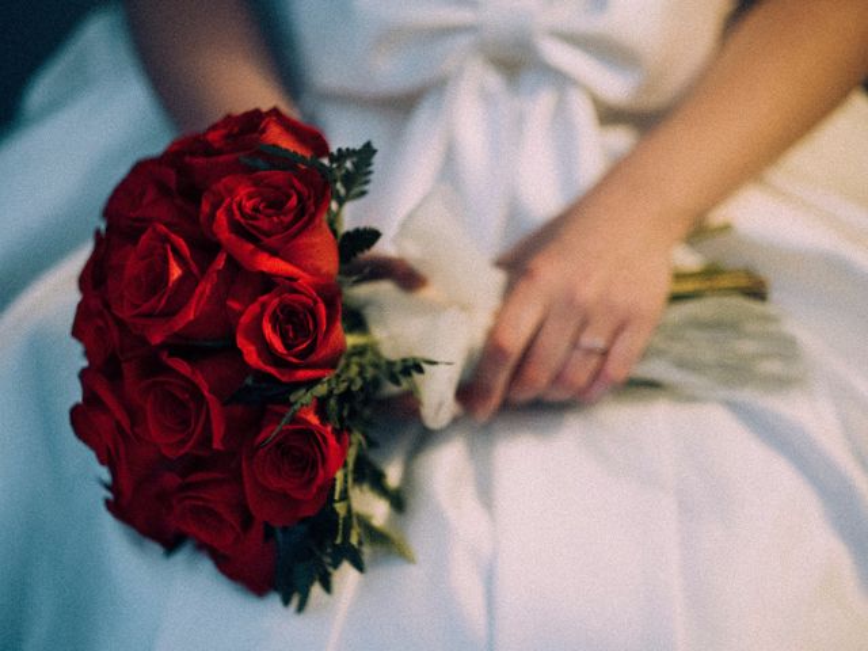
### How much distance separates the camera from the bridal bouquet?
45.5 centimetres

